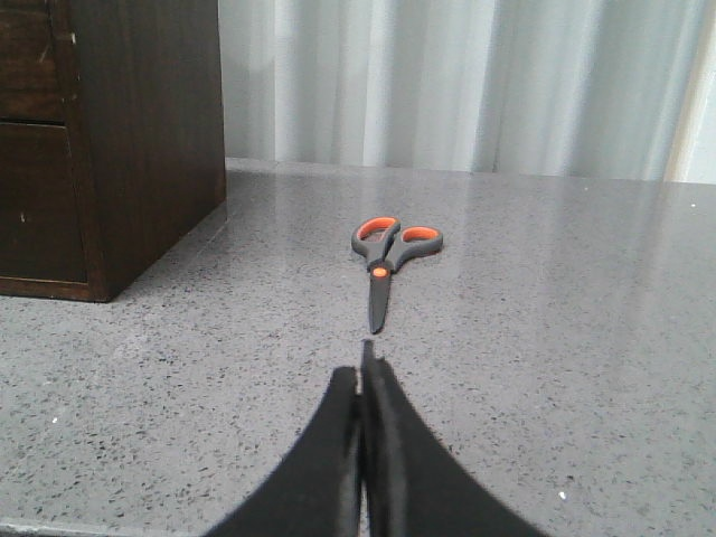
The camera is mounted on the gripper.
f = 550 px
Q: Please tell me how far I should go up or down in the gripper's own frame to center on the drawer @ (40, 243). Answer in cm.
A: down 4.3 centimeters
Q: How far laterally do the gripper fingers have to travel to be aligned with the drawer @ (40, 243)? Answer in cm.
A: left 20.0 centimeters
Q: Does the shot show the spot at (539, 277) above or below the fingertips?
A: above
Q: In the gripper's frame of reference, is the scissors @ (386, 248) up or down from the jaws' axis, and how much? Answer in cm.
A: down 8.7 centimeters
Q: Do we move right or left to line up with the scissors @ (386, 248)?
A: right
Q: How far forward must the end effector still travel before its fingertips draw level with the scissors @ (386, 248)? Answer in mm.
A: 339 millimeters
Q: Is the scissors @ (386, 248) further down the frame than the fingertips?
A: no
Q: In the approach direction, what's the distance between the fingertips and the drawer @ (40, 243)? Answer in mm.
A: 226 millimeters
